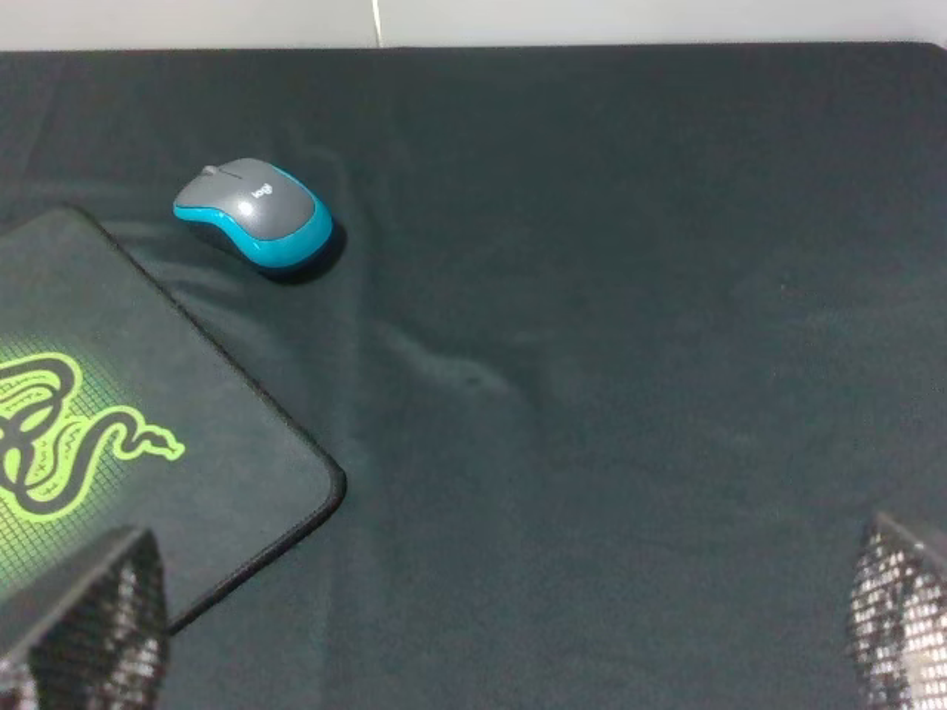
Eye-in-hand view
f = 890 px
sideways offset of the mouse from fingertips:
Left 11.5 cm
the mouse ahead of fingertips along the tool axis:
36.0 cm
